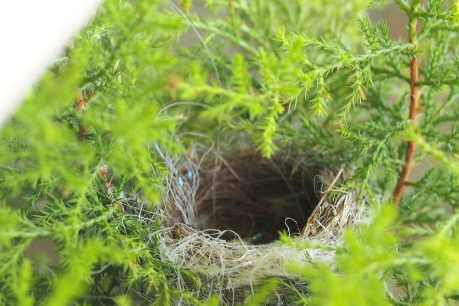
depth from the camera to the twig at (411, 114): 280 mm
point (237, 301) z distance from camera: 265 mm
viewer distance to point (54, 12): 238 mm
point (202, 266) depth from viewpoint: 258 mm
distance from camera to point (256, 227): 354 mm
